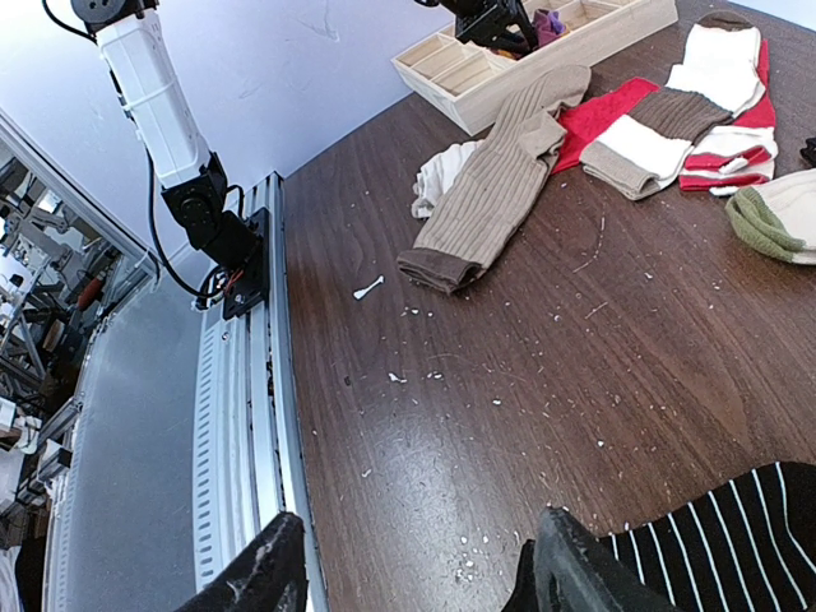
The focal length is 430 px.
Prompt: How far in the gripper's pointing direction does the black-and-white striped sock @ x=741, y=541 lie beyond the fingertips? Give it in centimetres.
Response: 2.5 cm.

Prompt: How far should the hand move laterally to line up with the black-and-white striped sock @ x=741, y=541? Give it in centimetres.
Response: Right 15.6 cm.

